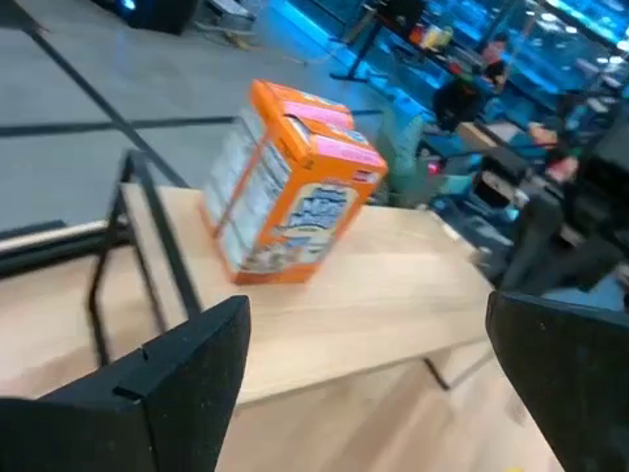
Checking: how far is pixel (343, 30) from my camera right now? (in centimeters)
Roughly 433.0 centimeters from the viewpoint.

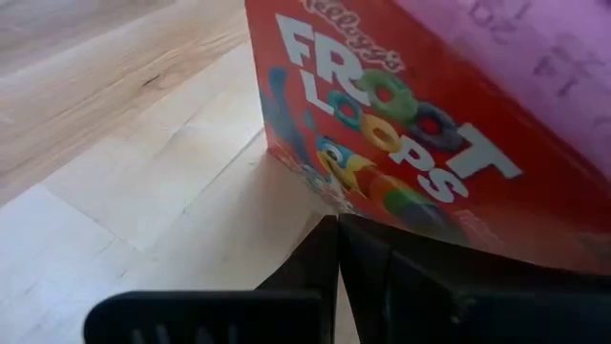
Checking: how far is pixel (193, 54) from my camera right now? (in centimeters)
Roughly 16.3 centimeters from the viewpoint.

